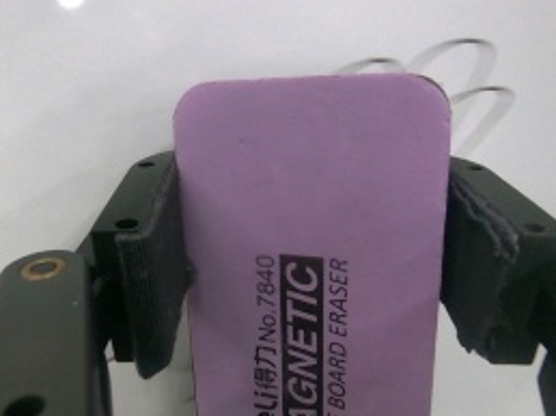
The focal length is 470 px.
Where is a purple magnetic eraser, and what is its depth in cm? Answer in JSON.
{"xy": [311, 154], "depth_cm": 9.0}
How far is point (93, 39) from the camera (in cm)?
10.5
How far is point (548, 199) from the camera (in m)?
0.175
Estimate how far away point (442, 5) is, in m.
0.142
